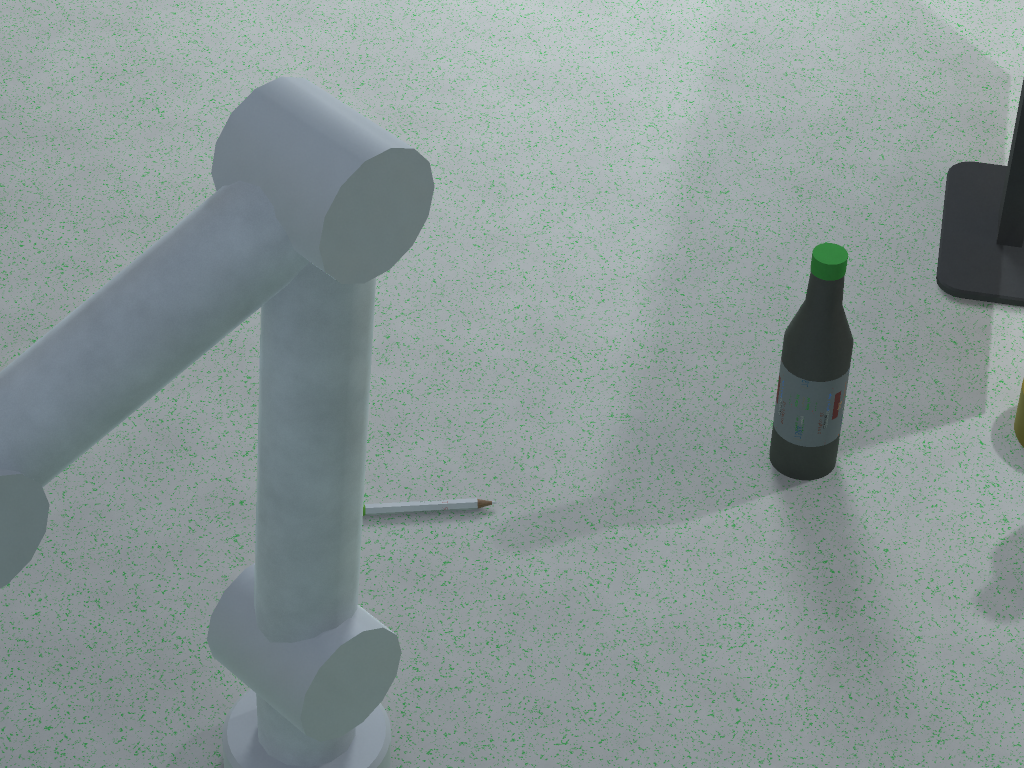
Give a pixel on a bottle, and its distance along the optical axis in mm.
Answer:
(814, 373), 2291 mm

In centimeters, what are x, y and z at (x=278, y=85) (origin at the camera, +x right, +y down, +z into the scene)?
(-15.4, -19.6, 175.8)

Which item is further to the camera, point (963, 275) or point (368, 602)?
point (963, 275)

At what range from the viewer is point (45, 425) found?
1.750 metres

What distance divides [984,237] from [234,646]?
98.6cm

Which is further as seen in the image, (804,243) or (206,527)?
(804,243)

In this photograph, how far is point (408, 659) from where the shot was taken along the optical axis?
86.25 inches

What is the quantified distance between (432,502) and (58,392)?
2.052 feet

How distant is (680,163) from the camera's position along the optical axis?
8.960 ft

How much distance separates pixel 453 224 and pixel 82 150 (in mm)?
395

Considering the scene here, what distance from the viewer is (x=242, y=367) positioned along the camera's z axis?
8.089 ft

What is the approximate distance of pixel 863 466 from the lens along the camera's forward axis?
2.387 m

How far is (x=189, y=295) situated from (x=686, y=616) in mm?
664

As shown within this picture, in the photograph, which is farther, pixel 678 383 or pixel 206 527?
pixel 678 383

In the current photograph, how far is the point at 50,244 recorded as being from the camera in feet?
8.521

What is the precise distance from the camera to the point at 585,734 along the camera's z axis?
2.134m

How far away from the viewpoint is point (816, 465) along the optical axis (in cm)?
236.1

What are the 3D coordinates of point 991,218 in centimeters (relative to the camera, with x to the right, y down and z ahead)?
(47.7, -16.5, 265.9)
